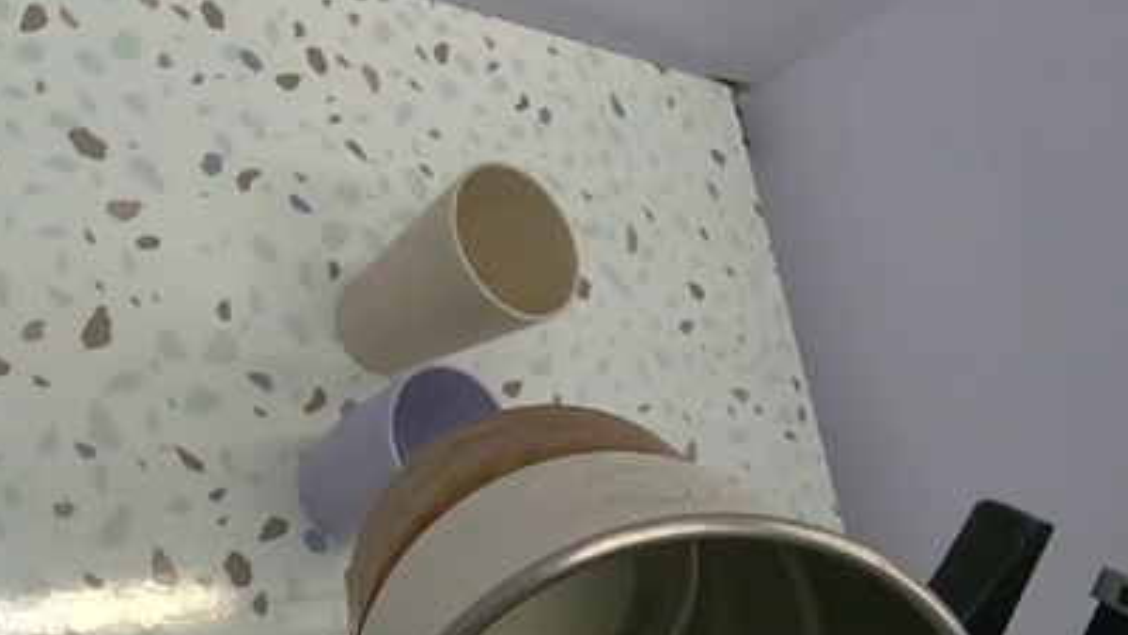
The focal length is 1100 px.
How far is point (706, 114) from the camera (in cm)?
94.7
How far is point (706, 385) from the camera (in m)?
0.847
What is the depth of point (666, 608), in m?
0.187
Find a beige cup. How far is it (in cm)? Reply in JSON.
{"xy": [458, 269], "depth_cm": 53.7}
